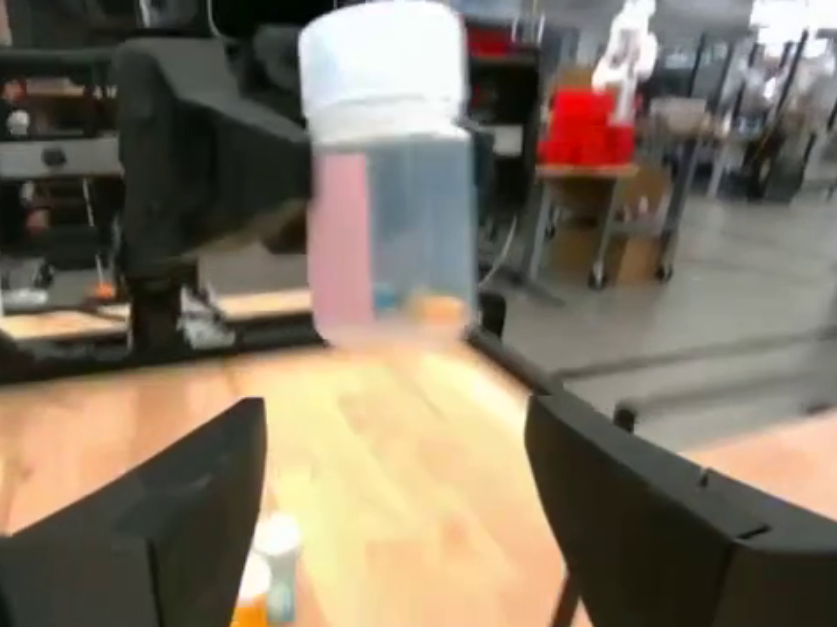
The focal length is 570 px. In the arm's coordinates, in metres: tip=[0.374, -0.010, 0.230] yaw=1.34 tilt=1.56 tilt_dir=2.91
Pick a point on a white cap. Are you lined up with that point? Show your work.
White cap: pixel (382, 50)
Going straight down, the gripper lands at: (395, 418)
Offset right in the picture ≈ -0.005 m
Offset up in the picture ≈ 0.015 m
Picture right, in the arm's axes = (cos(yaw), sin(yaw)) = (cos(1.34), sin(1.34)) = (0.229, 0.973)
Picture up, in the arm's axes = (-sin(yaw), cos(yaw)) = (-0.973, 0.229)
Move = offset right · picture right + offset up · picture up = -0.005 · (0.229, 0.973) + 0.015 · (-0.973, 0.229) = (-0.016, -0.001) m
Target = tip + move = (0.374, -0.010) + (-0.016, -0.001) = (0.358, -0.011) m
Distance to move = √((-0.016)² + (-0.001)²) = 0.016 m
Lined up (within 0.02 m)? 0.016 < 0.02, so yes
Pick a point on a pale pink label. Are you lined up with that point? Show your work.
Pale pink label: pixel (339, 262)
Going straight down, the gripper lands at: (395, 418)
Offset right in the picture ≈ -0.011 m
Offset up in the picture ≈ 0.008 m
Picture right, in the arm's axes = (cos(yaw), sin(yaw)) = (cos(1.34), sin(1.34)) = (0.229, 0.973)
Picture up, in the arm's axes = (-sin(yaw), cos(yaw)) = (-0.973, 0.229)
Move = offset right · picture right + offset up · picture up = -0.011 · (0.229, 0.973) + 0.008 · (-0.973, 0.229) = (-0.010, -0.009) m
Target = tip + move = (0.374, -0.010) + (-0.010, -0.009) = (0.364, -0.019) m
Distance to move = √((-0.010)² + (-0.009)²) = 0.013 m
Lined up (within 0.02 m)? 0.013 < 0.02, so yes
